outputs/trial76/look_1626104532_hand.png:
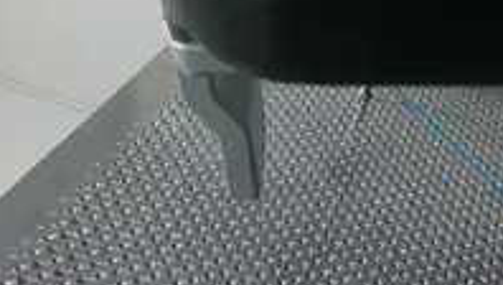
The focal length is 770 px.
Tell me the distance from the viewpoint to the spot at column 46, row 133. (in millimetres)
Roughly 1947 millimetres

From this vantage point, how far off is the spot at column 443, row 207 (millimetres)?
Roughly 790 millimetres

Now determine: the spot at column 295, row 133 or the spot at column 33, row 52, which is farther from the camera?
The spot at column 33, row 52

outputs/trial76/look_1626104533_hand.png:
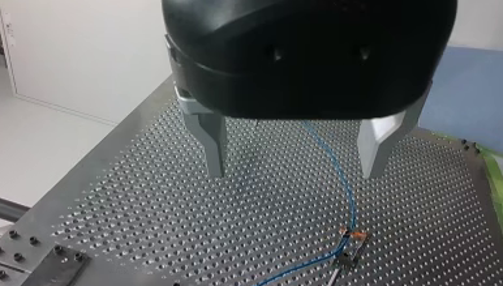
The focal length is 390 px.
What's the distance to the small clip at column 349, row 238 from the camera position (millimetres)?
Roughly 492 millimetres

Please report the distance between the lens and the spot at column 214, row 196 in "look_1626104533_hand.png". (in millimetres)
Roughly 701 millimetres

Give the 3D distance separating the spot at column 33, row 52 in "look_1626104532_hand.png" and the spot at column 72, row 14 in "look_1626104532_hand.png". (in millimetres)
Roughly 174 millimetres

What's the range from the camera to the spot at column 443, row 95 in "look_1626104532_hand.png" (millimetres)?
Roughly 979 millimetres

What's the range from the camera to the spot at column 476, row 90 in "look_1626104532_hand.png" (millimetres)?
Roughly 1000 millimetres

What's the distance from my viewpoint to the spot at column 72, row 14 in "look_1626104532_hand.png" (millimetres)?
Roughly 1871 millimetres

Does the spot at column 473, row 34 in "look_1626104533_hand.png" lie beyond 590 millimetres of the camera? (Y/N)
Y

